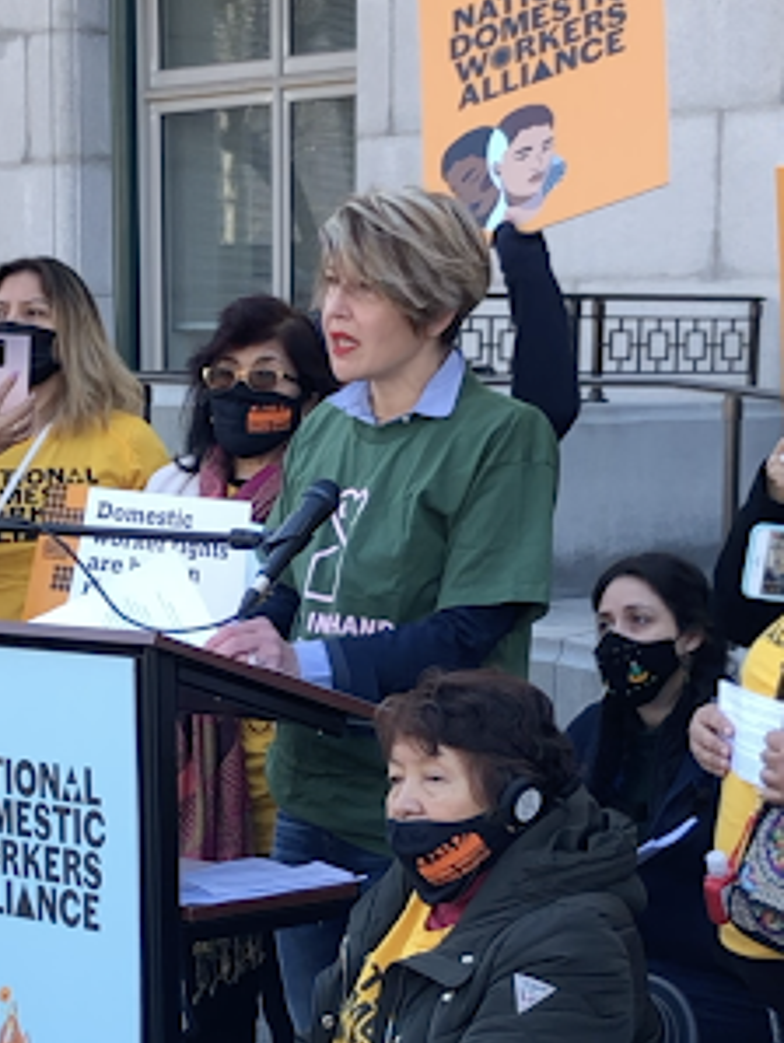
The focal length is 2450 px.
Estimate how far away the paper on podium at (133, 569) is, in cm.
419.1
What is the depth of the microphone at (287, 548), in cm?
339.8
